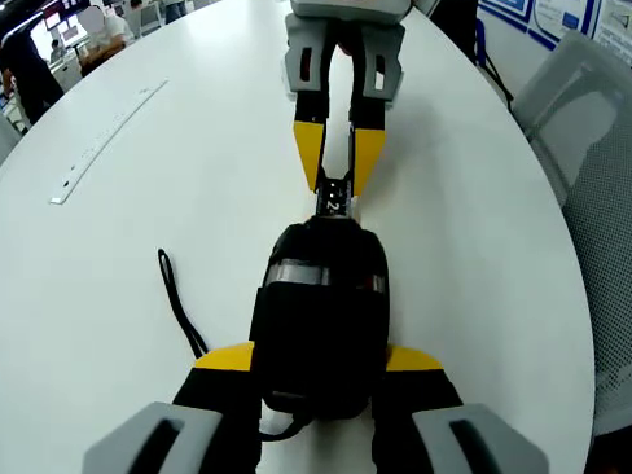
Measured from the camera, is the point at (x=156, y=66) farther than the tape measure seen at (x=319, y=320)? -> yes
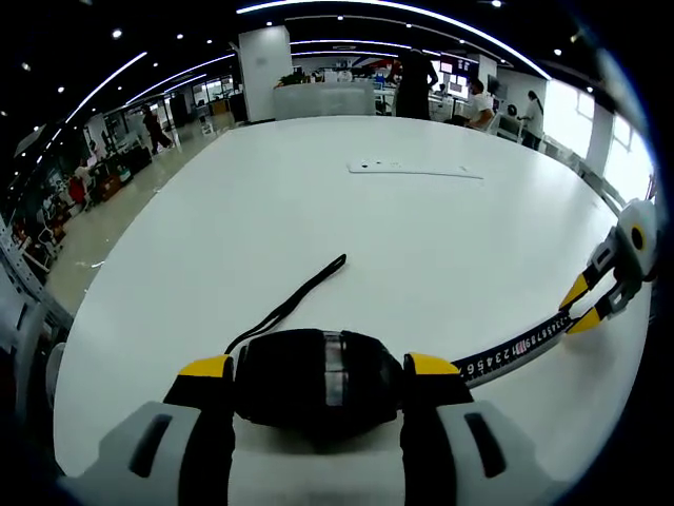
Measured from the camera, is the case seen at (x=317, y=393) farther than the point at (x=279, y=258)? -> no
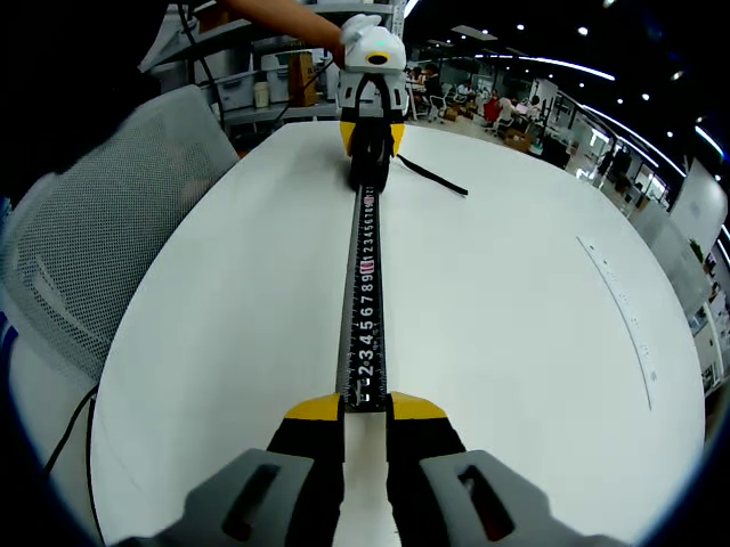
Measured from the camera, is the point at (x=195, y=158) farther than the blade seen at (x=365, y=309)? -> yes
